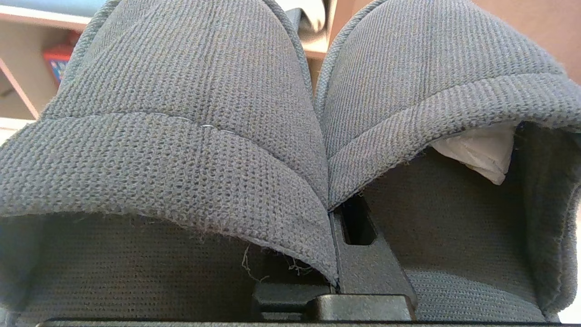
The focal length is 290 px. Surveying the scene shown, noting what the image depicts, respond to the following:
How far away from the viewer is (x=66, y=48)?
0.835m

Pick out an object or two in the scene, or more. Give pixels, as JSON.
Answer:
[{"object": "slippers", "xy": [181, 136]}]

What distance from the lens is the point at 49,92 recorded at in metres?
0.834
